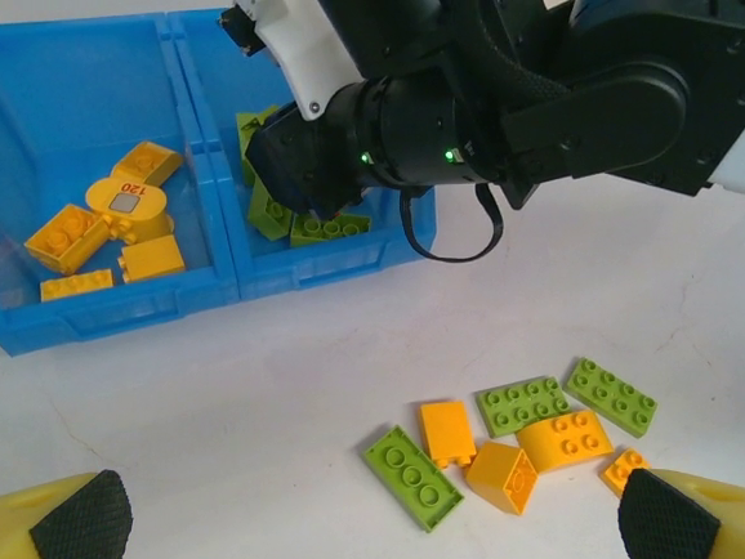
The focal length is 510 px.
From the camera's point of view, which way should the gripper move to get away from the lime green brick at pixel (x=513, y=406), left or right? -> left
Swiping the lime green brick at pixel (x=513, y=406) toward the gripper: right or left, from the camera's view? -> left
